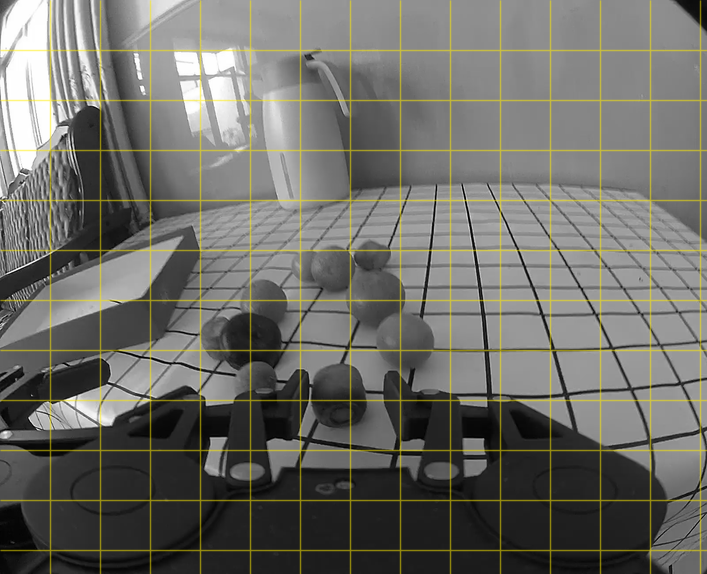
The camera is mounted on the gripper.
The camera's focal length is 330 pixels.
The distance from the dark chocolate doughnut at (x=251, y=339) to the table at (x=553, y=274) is 10in.
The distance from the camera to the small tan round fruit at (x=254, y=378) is 7in.
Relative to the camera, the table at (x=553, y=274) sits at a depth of 10in.
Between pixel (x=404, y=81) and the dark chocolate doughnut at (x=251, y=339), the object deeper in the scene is pixel (x=404, y=81).
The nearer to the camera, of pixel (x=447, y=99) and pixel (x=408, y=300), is pixel (x=408, y=300).
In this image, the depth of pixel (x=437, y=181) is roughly 23in.
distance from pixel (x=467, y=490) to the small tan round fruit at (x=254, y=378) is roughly 6in
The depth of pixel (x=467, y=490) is 2in.
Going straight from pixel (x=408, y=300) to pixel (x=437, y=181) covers 16in.
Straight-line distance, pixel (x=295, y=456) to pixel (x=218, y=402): 3in.
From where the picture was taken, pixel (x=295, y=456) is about 6in away.
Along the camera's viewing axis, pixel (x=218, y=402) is 8in out.
